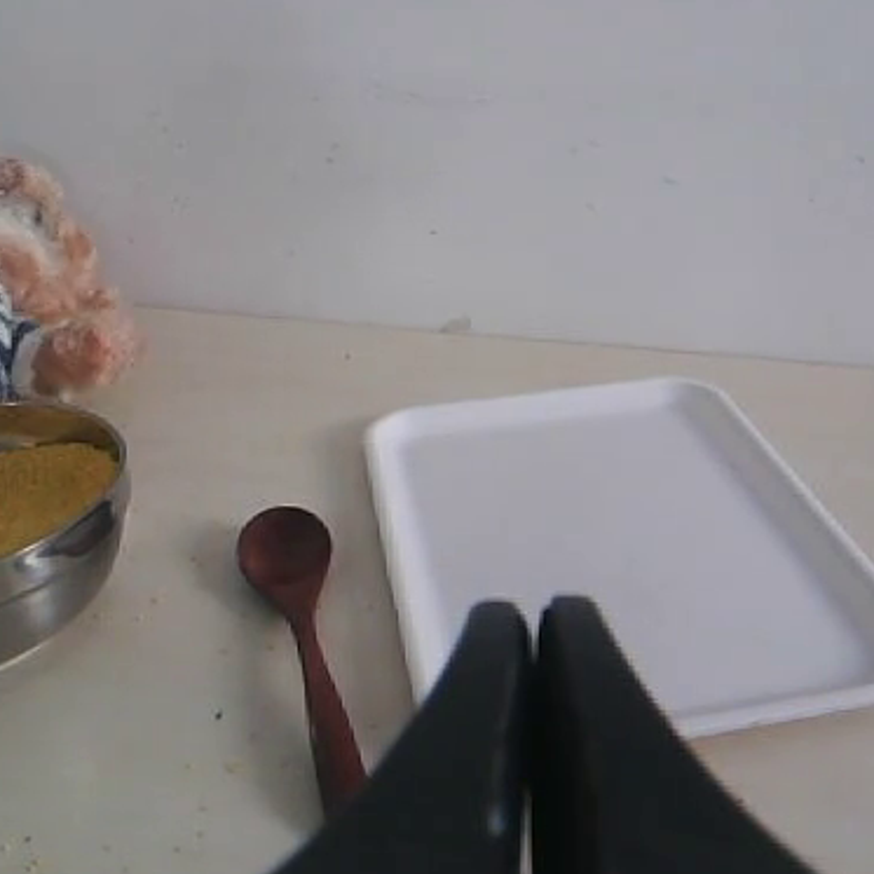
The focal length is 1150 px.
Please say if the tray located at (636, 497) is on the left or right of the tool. Right
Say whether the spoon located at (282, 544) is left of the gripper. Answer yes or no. Yes
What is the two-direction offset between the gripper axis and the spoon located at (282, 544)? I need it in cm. 10.8cm to the left, 17.4cm down
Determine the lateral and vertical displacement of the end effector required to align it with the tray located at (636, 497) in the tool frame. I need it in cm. 5.1cm to the right, 18.0cm down
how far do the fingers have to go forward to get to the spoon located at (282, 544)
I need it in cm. Approx. 34.6cm
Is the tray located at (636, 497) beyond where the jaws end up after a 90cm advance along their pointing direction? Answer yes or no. No
